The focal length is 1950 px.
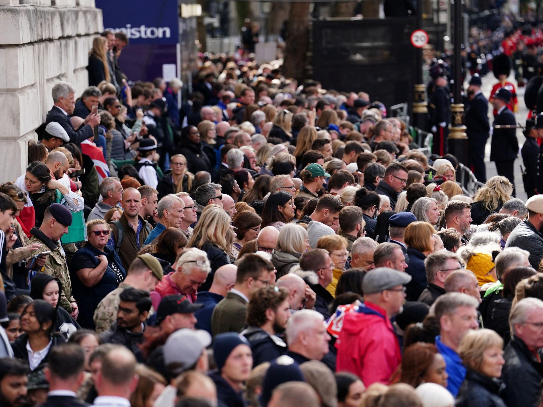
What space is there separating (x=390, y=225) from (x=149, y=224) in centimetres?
293

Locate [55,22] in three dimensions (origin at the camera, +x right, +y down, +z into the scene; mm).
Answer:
(-2813, -2363, 25344)

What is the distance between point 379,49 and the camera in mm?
53281

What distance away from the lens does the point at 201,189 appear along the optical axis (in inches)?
788

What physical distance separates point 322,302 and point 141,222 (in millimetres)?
5007

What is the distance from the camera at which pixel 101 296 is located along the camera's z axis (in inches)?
653

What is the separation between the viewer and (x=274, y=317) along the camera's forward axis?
495 inches

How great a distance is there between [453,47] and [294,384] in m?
28.6

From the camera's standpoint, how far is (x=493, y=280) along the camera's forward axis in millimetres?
16546

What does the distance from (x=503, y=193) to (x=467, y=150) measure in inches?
586

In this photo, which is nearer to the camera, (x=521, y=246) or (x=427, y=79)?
(x=521, y=246)

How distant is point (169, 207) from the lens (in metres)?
18.4

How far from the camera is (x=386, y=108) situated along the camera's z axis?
5356 centimetres

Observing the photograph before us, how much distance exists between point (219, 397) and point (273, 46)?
217 feet

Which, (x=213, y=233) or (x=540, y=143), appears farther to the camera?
(x=540, y=143)

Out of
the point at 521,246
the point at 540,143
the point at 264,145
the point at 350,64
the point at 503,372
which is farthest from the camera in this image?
the point at 350,64

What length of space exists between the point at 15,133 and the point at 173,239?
444 cm

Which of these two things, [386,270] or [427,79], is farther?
[427,79]

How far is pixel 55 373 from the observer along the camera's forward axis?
10.3 m

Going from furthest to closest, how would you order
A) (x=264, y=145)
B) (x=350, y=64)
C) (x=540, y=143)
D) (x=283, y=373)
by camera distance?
(x=350, y=64), (x=540, y=143), (x=264, y=145), (x=283, y=373)

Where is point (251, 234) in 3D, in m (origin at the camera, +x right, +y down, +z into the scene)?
(-0.18, 0.29, 18.08)

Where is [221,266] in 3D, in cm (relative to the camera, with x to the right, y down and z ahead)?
(-39, 49, 1523)

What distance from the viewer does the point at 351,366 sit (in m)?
12.3
